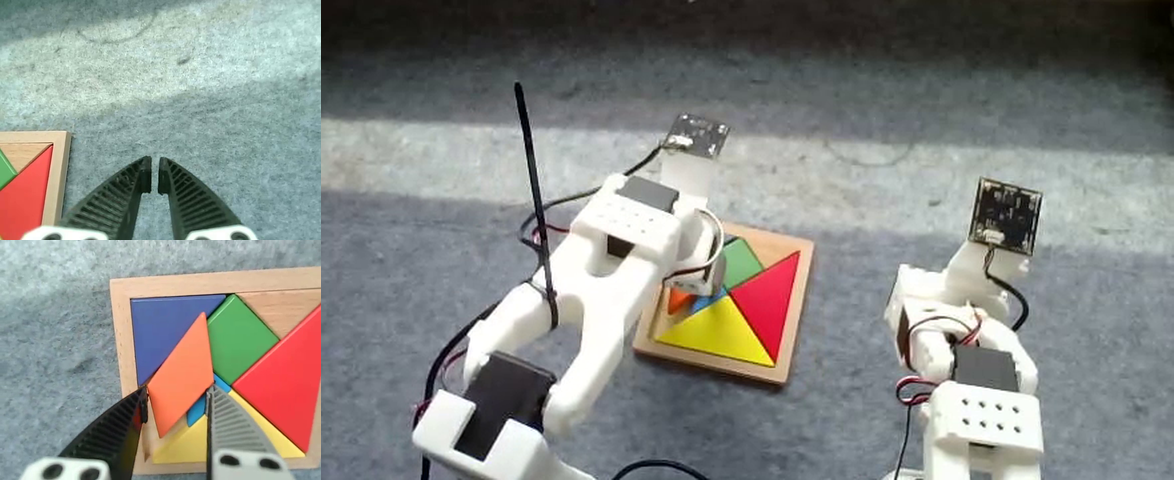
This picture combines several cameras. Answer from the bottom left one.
Could a parallel gripper set to 20 millimeters close around the green square at (x=238, y=337)?
No
What's the distance from my viewpoint to the orange parallelogram at (x=180, y=375) in mm?
118 millimeters
Which is closer to the camera if you compare the large blue triangle at (x=160, y=325) and the yellow triangle at (x=200, y=445)?
The large blue triangle
The green square at (x=238, y=337) is how far from the camera in mm?
115 millimeters
Length of the straight line joining the orange parallelogram at (x=180, y=375) and the large blue triangle at (x=160, y=325) in mm?
28 millimeters
